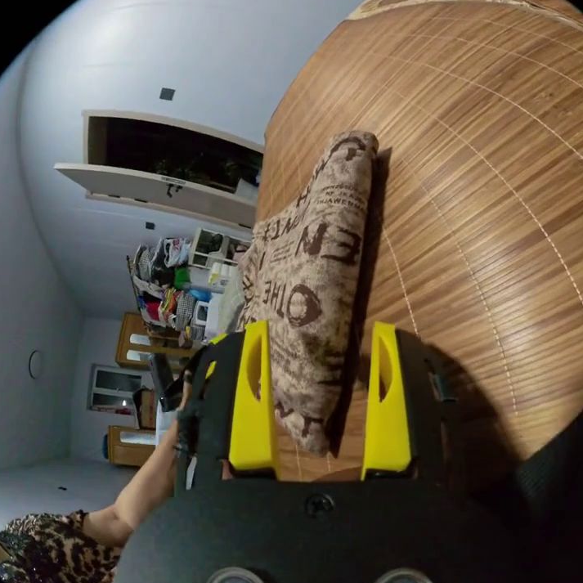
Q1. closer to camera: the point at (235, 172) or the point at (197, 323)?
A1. point at (197, 323)

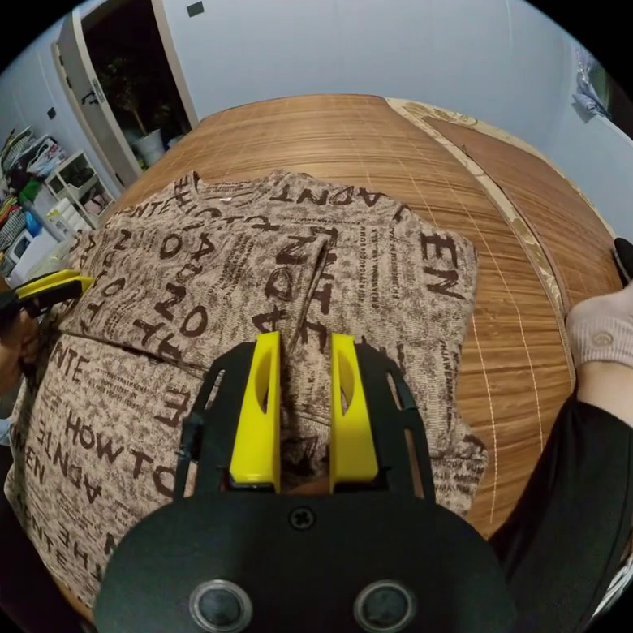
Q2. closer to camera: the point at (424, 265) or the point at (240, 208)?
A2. point at (424, 265)

